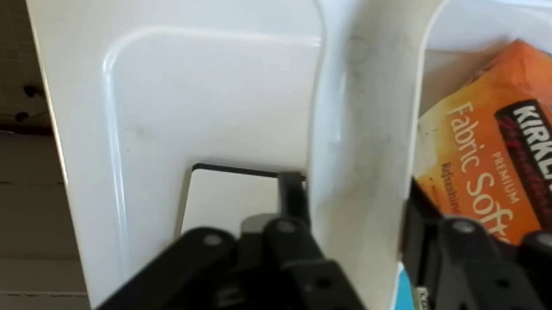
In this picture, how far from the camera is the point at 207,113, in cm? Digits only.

32.2

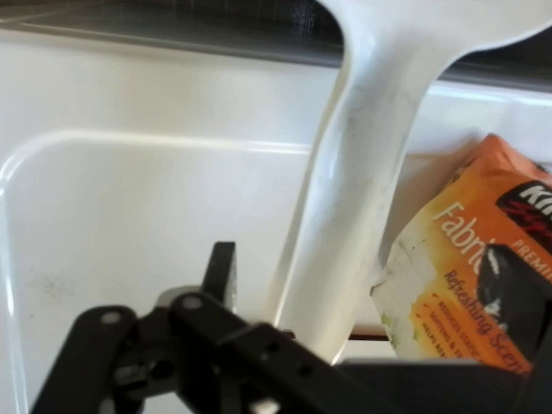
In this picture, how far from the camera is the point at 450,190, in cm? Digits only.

22.7

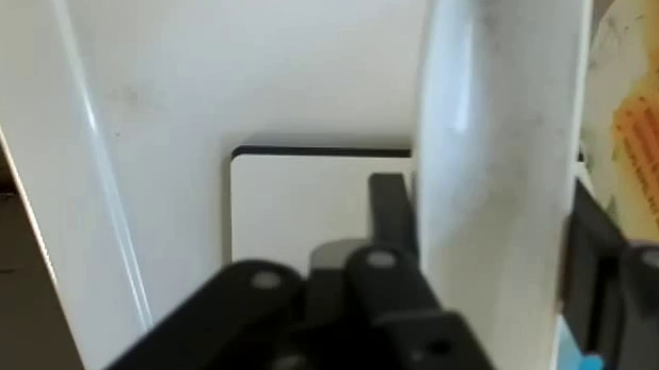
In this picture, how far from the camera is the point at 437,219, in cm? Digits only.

16.7

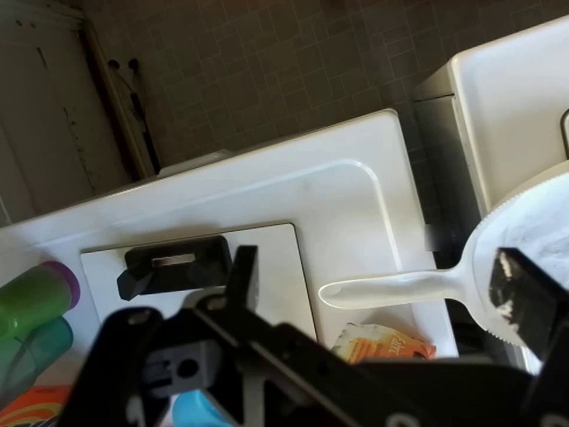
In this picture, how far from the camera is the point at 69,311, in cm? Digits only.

62.6

